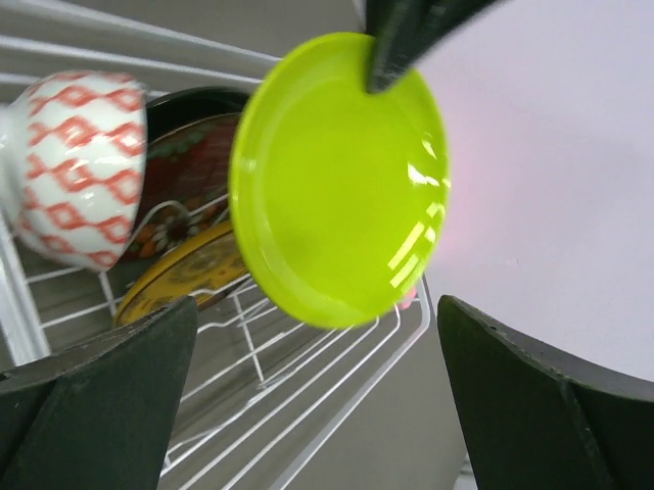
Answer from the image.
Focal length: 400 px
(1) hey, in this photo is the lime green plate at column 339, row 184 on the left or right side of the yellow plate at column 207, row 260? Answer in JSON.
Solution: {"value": "right"}
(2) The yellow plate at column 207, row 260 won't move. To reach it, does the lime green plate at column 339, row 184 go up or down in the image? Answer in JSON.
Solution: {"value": "down"}
